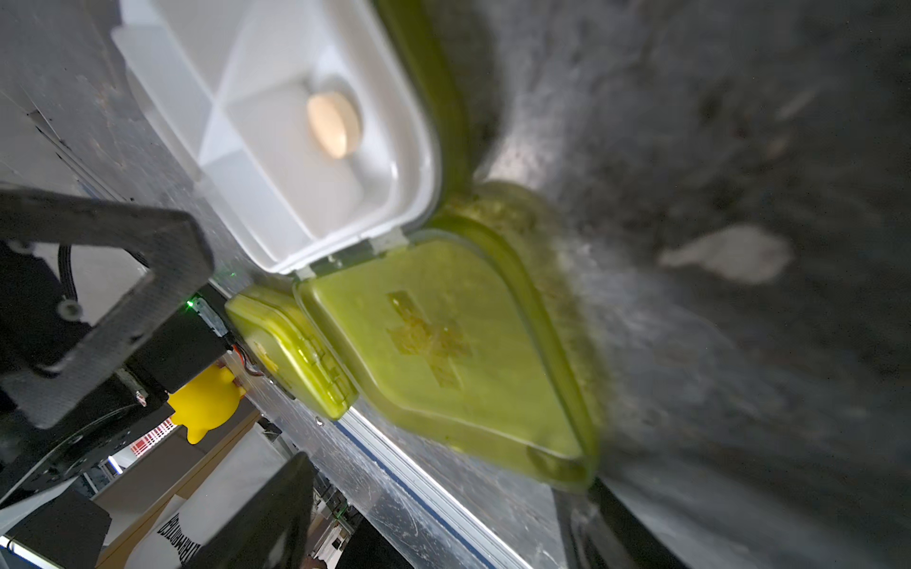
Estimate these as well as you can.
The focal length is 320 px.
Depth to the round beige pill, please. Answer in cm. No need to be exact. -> ~6 cm
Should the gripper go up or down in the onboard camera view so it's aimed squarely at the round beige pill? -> up
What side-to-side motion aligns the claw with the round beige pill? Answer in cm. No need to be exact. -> left: 2 cm
